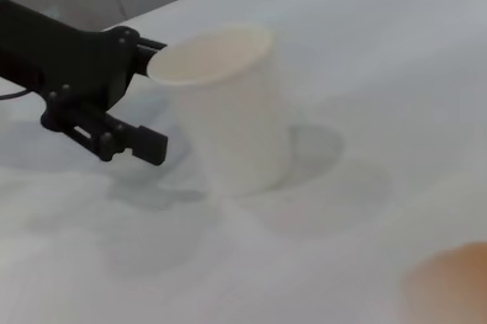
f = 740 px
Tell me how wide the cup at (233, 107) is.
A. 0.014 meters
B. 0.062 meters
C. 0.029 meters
B
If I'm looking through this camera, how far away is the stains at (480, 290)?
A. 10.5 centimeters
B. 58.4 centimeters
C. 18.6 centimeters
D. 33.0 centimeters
D
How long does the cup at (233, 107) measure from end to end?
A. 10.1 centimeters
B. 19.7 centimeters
A
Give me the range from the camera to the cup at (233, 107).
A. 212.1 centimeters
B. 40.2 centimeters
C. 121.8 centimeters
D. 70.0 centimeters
B
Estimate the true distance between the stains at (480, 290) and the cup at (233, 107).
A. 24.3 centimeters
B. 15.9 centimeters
B
